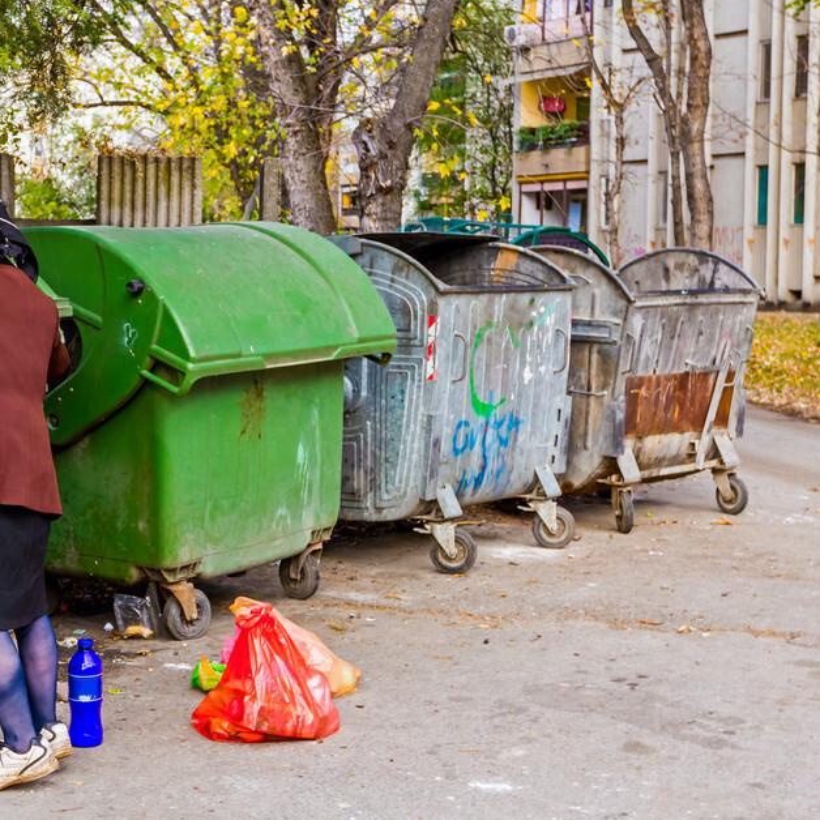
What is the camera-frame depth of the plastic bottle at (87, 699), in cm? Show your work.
Edge pixels: (85, 637), (85, 748)
Actual size across the view ≈ 32.7 cm
Apparent size = 748 − 637 = 111 px
Focal length ≈ 1630 px
Depth = focal length × actual size / apparent size = 1630 × 32.7 / 111 = 480.2 cm
